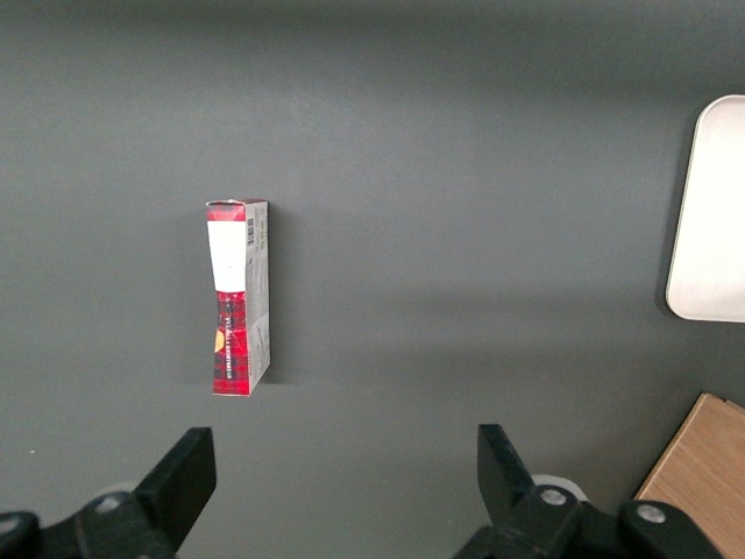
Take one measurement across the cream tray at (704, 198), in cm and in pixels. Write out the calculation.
Actual size ~ 24.9 cm
Opposite edges: (704, 108), (704, 320)
Size in pixels = 320 - 108 = 212 px
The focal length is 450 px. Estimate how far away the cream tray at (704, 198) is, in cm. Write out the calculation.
Distance from the camera = focal length * actual size / size in pixels = 450 * 24.9 / 212 = 52.9 cm
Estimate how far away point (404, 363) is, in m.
0.565
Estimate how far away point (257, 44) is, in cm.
48.9
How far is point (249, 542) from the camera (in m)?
0.613
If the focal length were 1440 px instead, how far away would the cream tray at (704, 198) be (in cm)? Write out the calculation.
Distance from the camera = focal length * actual size / size in pixels = 1440 * 24.9 / 212 = 169.1 cm
